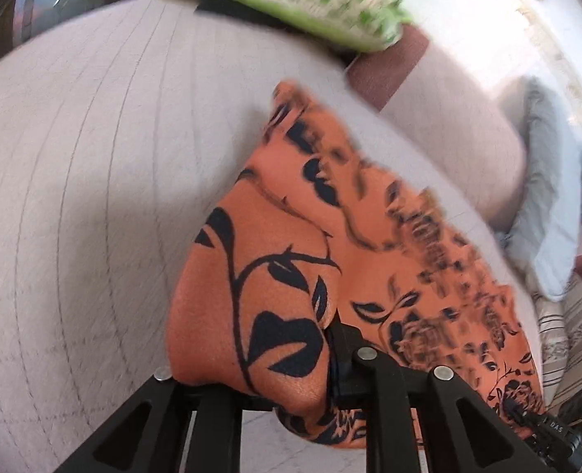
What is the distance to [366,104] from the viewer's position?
38.1 centimetres

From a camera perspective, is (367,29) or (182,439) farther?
(367,29)

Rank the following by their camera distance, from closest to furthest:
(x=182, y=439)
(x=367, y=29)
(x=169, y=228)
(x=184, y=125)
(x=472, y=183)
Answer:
(x=182, y=439) < (x=169, y=228) < (x=184, y=125) < (x=367, y=29) < (x=472, y=183)

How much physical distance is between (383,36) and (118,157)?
0.37 meters

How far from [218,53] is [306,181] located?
24.1cm

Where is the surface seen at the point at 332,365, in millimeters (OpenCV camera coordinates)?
(13, 40, 70)

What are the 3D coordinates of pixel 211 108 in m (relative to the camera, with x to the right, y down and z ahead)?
(-0.067, -0.106, 0.183)

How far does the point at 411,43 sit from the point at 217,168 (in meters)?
0.47

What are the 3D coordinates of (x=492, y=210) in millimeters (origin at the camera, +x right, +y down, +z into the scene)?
(464, -62, 440)

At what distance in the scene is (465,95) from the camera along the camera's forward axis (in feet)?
1.20

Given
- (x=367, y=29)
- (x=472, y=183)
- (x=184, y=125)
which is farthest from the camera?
(x=472, y=183)

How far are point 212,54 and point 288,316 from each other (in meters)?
0.30

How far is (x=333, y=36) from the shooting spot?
0.32m

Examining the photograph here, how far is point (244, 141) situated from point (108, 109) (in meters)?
0.12

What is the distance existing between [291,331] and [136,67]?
26.6cm

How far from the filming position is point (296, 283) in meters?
0.08

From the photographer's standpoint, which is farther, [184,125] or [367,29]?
[367,29]

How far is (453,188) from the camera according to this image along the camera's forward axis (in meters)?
0.39

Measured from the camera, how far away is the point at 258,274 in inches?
2.89

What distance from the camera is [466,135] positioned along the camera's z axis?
38.7 centimetres

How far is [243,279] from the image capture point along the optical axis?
0.07m

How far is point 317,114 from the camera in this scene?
0.17 meters

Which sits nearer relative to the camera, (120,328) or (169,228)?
(120,328)
